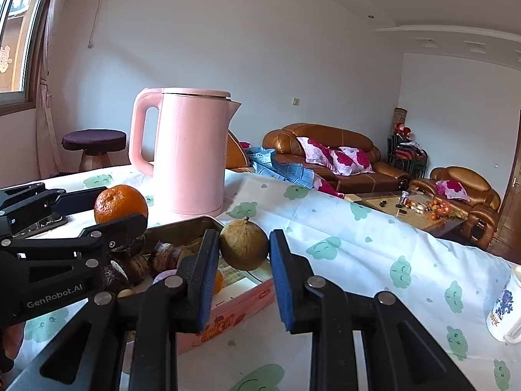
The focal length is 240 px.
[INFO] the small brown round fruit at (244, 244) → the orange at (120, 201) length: 10.6 centimetres
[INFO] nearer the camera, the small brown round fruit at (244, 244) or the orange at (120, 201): the small brown round fruit
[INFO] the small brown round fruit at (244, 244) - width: 2.6 centimetres
